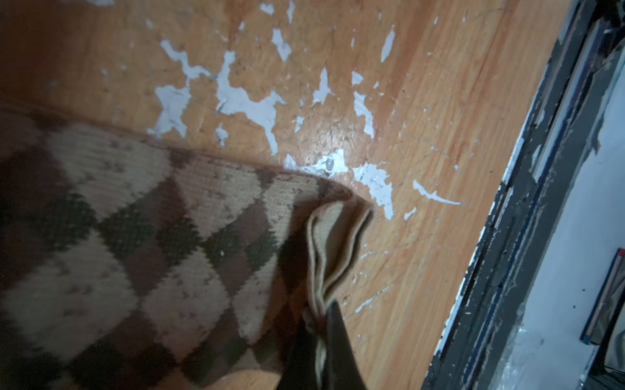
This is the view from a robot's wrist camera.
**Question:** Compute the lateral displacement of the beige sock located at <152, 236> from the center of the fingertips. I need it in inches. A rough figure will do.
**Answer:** 2 in to the left

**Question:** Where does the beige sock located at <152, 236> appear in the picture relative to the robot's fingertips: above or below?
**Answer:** above

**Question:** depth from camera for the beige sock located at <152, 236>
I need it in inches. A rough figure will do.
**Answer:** 3 in

